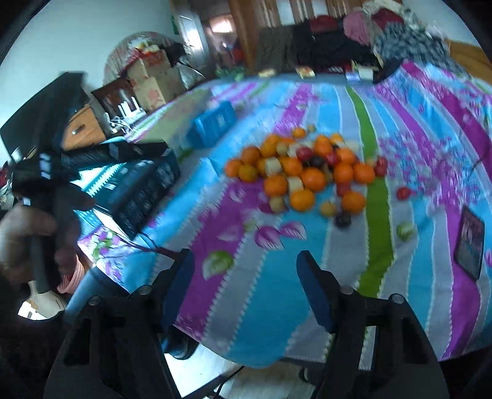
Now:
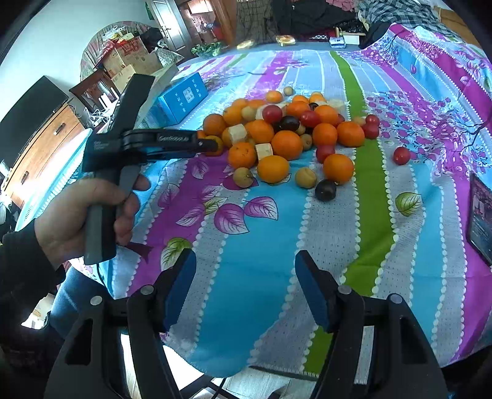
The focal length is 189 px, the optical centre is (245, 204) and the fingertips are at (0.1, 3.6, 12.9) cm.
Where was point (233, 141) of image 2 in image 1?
[269, 173]
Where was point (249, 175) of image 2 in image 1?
[283, 203]
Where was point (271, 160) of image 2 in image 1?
[301, 192]
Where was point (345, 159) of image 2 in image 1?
[358, 195]
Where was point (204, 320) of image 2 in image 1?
[245, 320]
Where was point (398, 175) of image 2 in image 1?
[400, 209]
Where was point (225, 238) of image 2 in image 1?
[265, 253]
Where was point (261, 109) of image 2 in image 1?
[294, 147]
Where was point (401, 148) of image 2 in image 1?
[404, 185]
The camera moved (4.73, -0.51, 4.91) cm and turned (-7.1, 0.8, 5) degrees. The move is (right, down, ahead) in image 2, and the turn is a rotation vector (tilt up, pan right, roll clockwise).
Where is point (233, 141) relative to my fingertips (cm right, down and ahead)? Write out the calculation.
Same point in image 1: (269, 173)
Lens distortion: small
Without the rotation = (269, 173) rotated by (7.1, -0.8, -5) degrees = (263, 146)
Disparity in x = 263 - 233 = 30 px
Pixels from centre = 263 - 245 = 18 px
Depth = (focal length × move right - pixels from centre × move ahead) / disparity = (189 × 4.73 - 18 × 4.91) / 30 = (893.97 - 88.38) / 30 = 805.59 / 30 = 26.9 cm
Right of the camera ≈ -1.8 cm
Down from the camera ≈ -9.4 cm
From the fingertips = (right, down, depth) - fingertips = (-1.8, -9.4, 26.9) - (0.1, 3.6, 12.9) = (-1.9, -13.0, 14.0) cm
Is that point where the fingertips would close? no
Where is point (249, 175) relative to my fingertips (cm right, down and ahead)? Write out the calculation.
Same point in image 1: (283, 203)
Lens distortion: small
Without the rotation = (283, 203) rotated by (7.1, -0.8, -5) degrees = (279, 176)
Disparity in x = 279 - 249 = 30 px
Pixels from centre = 279 - 245 = 34 px
Depth = (focal length × move right - pixels from centre × move ahead) / disparity = (189 × 4.73 - 34 × 4.91) / 30 = (893.97 - 166.94) / 30 = 727.03 / 30 = 24.2 cm
Right of the camera = (x - centre x) × depth / focal length = (249 - 245) × 24.2 / 189 = 0.5 cm
Down from the camera = (y - centre y) × depth / focal length = (175 - 204) × 24.2 / 189 = -3.7 cm
From the fingertips = (right, down, depth) - fingertips = (0.5, -3.7, 24.2) - (0.1, 3.6, 12.9) = (0.4, -7.3, 11.3) cm
Is that point where the fingertips would close? no
